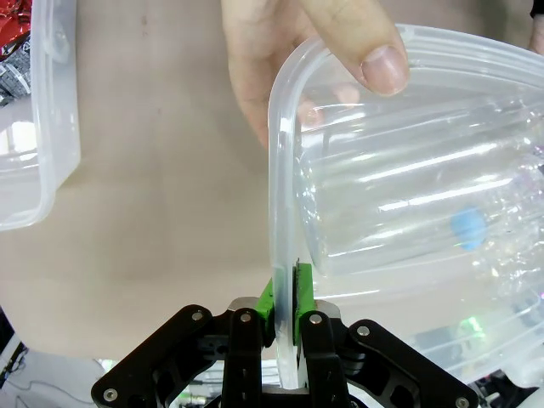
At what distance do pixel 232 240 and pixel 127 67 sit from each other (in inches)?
8.19

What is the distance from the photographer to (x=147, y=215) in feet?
1.01

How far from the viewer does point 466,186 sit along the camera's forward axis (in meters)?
0.26

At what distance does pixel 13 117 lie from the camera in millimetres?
244

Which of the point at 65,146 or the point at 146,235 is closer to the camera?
the point at 65,146

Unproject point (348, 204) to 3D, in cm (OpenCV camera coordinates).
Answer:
(6.3, -0.3, 25.2)

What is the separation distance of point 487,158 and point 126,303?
0.44 metres

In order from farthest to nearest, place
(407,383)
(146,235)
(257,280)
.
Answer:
(257,280) → (146,235) → (407,383)

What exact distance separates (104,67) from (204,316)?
26.1cm

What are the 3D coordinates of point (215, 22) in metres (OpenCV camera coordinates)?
(-0.052, -0.170, 0.243)

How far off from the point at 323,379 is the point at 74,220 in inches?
12.83

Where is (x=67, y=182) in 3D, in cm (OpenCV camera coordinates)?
(-22.1, -2.8, 28.2)

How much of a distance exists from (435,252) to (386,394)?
0.22 m

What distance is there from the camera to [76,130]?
0.26 m

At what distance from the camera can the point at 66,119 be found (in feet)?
0.82

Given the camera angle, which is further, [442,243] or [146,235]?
[146,235]

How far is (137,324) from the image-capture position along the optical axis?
361mm

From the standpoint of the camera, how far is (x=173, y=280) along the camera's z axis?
0.34m

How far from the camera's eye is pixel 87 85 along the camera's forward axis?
249mm

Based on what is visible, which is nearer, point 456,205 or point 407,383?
point 407,383

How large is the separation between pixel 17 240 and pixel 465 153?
521 millimetres

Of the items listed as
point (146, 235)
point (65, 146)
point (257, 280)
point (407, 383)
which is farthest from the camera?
point (257, 280)

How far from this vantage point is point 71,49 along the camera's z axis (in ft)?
0.75
